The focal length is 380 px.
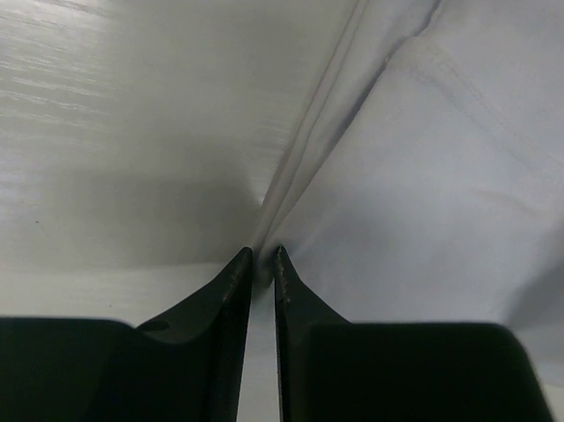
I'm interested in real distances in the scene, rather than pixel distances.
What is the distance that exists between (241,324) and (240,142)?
6.1 cm

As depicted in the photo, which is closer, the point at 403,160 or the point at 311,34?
the point at 311,34

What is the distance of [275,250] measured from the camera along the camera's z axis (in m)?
0.15

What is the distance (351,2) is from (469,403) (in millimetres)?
123

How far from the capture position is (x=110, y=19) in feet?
0.35

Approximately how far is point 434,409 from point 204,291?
7.8cm

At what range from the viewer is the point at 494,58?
0.15 m

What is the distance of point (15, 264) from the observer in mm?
127

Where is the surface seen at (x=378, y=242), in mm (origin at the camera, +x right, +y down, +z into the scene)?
(43, 14, 169)

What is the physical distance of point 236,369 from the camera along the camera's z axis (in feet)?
0.34

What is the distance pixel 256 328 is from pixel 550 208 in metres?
0.15

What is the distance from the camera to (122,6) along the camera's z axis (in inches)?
4.13

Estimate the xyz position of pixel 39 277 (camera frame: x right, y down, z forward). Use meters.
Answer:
(-0.086, 0.024, 0.132)

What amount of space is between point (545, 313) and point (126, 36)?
25.5cm

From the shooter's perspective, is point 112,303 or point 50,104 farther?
point 112,303

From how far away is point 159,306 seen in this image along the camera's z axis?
0.495 ft

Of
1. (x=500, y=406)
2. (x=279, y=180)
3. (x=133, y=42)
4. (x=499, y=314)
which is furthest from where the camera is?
(x=499, y=314)

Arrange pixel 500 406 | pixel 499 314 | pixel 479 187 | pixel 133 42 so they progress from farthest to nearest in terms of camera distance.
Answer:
pixel 499 314 → pixel 479 187 → pixel 133 42 → pixel 500 406

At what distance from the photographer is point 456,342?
0.109 ft

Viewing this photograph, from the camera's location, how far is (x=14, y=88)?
0.11 m

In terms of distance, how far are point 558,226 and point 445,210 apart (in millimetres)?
73

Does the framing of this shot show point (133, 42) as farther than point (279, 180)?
No

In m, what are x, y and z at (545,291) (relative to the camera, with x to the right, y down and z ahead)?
(0.149, 0.045, 0.215)
